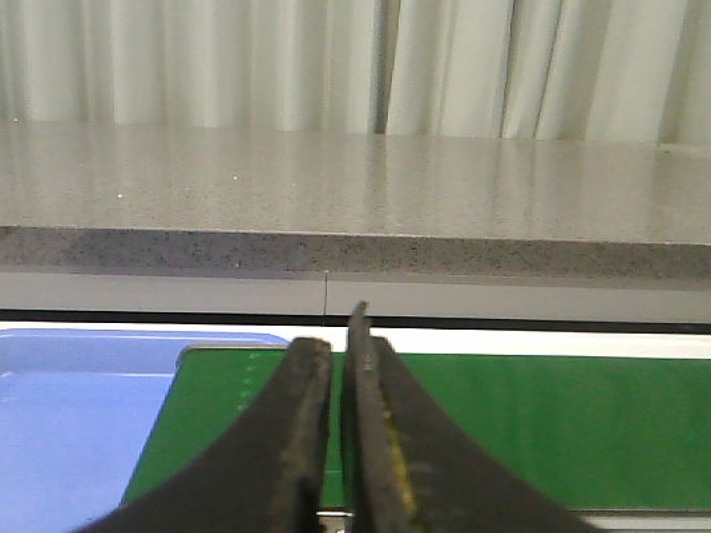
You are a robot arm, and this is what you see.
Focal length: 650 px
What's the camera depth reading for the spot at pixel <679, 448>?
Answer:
36.5 centimeters
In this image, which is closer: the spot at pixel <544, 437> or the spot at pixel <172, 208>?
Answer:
the spot at pixel <544, 437>
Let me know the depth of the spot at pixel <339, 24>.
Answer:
113.2 centimeters
